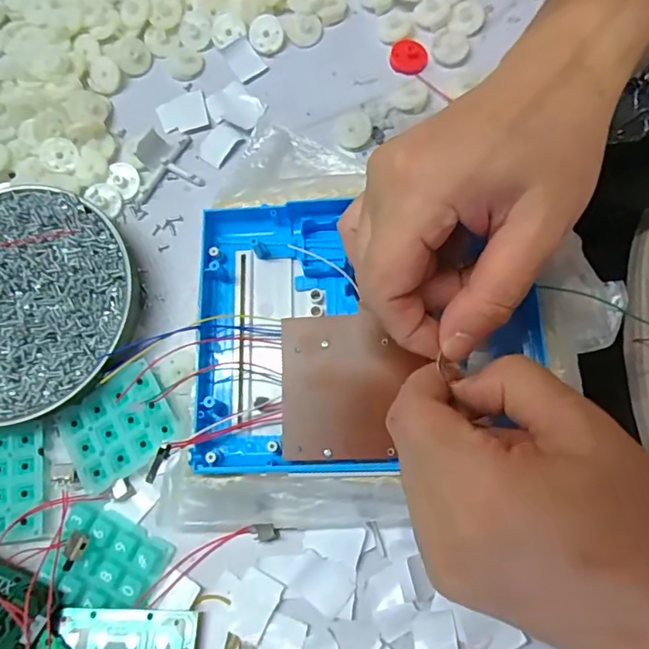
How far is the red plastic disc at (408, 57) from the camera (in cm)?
32.9
